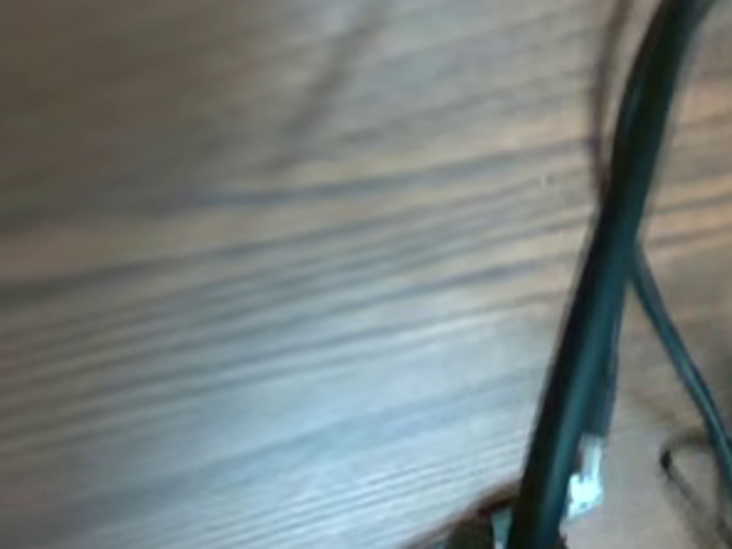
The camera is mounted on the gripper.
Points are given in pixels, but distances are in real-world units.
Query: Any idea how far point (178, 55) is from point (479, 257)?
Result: Close to 0.086 m.
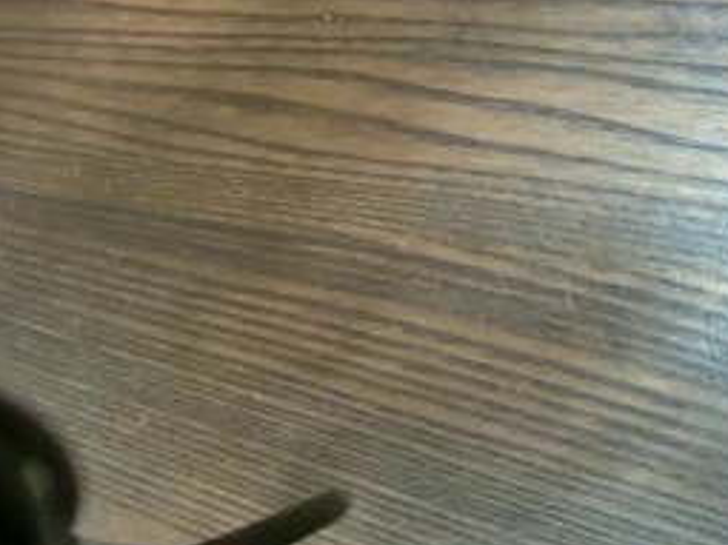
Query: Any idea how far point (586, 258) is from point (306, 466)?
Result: Close to 0.091 m.
